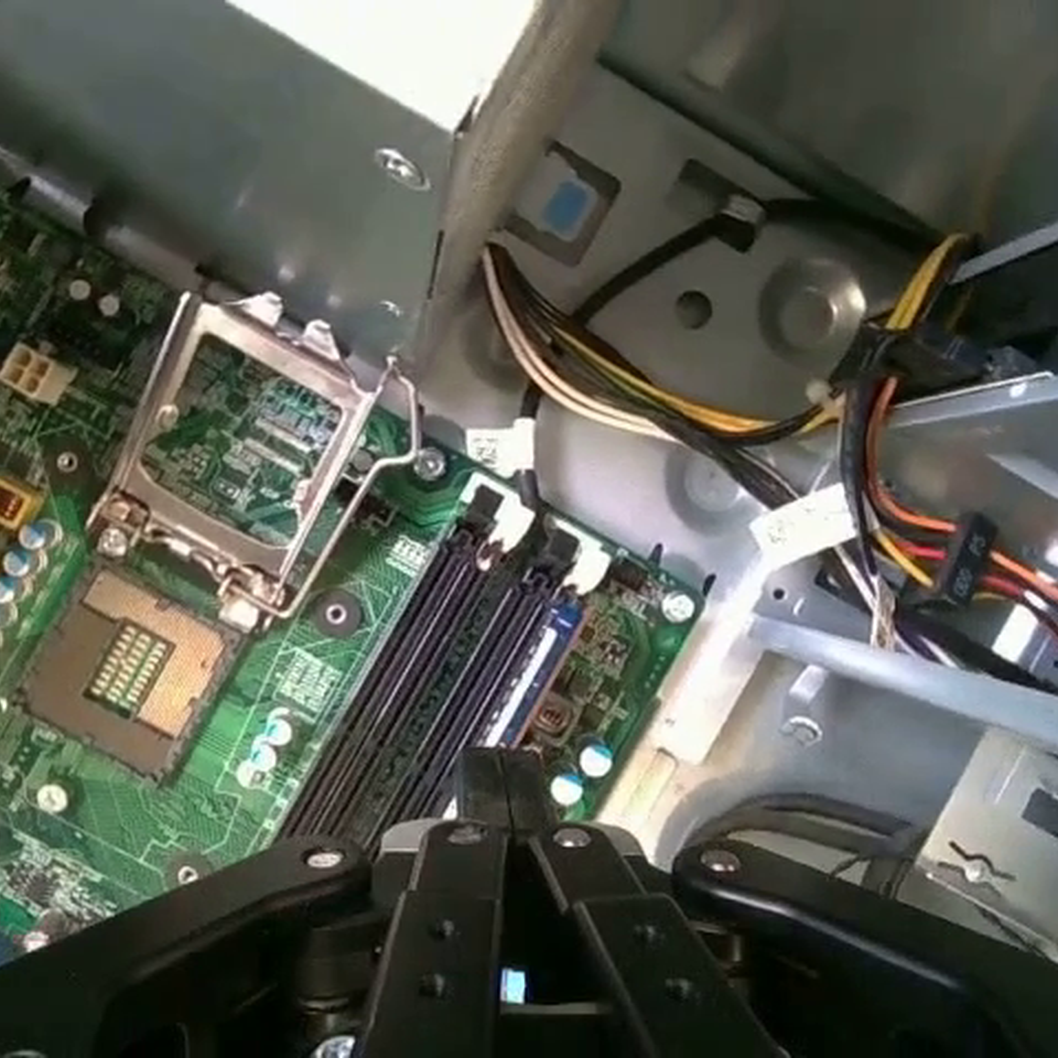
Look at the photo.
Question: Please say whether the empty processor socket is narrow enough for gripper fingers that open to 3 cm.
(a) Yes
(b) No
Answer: b

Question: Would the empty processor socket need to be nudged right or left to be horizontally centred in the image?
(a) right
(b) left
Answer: a

